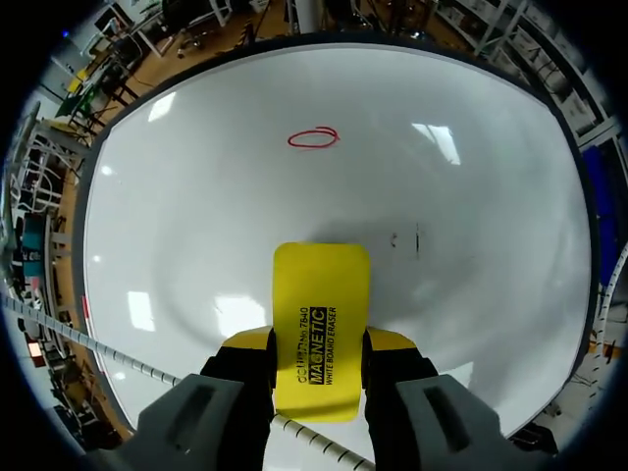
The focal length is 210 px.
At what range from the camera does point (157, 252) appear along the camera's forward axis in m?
0.15

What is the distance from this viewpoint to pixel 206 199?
0.497 feet

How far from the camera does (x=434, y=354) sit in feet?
0.42

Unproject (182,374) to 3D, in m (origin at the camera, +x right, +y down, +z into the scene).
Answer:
(-0.135, 0.132, 0.138)

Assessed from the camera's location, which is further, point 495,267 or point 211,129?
point 211,129

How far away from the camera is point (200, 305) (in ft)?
0.47

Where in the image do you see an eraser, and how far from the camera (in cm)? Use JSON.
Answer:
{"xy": [321, 329], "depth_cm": 9.0}

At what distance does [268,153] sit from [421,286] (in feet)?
0.51

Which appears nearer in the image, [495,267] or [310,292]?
[310,292]

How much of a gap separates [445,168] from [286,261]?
146mm

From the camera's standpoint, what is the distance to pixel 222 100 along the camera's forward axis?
0.535 feet

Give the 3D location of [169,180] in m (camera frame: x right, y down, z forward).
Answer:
(-0.146, -0.059, 0.157)

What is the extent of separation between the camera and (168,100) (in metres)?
0.17

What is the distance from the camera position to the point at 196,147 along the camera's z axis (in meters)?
0.16

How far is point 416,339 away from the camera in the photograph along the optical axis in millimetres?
130

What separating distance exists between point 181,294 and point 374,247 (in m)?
0.16

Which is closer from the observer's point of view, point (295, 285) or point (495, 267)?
point (295, 285)

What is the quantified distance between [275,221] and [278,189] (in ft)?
0.08
